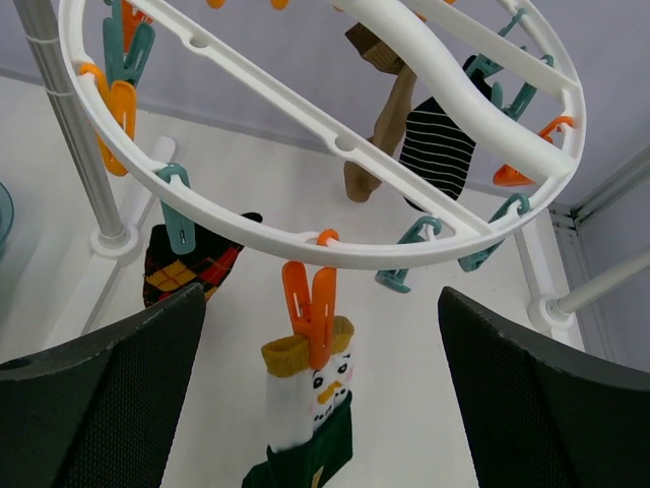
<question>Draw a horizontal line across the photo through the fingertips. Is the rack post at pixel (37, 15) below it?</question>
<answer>no</answer>
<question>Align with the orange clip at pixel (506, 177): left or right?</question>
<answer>right</answer>
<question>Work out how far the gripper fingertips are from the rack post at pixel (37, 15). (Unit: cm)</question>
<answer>around 26.2 cm</answer>
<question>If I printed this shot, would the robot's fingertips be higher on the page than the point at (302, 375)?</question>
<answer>yes</answer>
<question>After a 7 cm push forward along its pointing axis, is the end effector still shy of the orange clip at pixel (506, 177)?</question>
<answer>yes</answer>
